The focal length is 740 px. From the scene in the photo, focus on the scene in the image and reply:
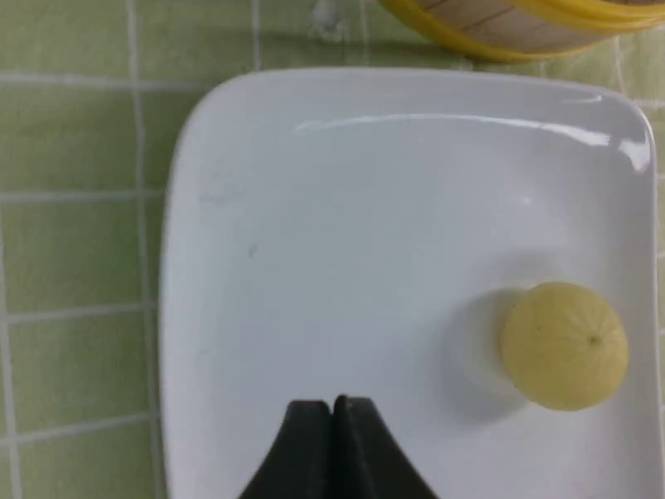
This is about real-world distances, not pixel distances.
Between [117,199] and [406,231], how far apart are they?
0.121m

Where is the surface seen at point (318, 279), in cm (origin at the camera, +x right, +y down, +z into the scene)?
(-0.6, 1.2, 29.7)

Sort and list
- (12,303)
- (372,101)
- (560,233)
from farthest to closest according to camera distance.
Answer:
(560,233) > (372,101) > (12,303)

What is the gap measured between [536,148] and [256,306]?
5.95 inches

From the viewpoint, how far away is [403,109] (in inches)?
12.02

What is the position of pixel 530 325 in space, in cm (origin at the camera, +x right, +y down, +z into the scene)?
(8.4, 3.3, 32.1)

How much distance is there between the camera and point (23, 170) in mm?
249

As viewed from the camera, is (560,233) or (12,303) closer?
(12,303)

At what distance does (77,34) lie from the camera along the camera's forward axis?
25.8cm

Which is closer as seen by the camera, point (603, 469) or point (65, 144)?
point (65, 144)

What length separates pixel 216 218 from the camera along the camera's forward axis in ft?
0.877

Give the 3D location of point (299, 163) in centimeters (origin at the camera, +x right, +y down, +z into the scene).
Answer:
(-1.3, -3.3, 28.8)

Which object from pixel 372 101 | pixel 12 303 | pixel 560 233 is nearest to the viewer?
pixel 12 303

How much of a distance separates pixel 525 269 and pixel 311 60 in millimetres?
138

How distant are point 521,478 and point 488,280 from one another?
94mm

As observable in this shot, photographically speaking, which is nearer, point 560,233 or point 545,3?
point 545,3

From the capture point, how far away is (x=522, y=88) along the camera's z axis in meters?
0.323

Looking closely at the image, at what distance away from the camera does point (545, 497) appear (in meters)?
0.354

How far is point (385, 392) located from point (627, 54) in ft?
0.714

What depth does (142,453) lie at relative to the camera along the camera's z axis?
26.8 cm

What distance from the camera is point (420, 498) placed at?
0.086m

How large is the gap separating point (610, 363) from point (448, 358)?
0.066m

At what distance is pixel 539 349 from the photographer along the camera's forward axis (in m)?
0.317
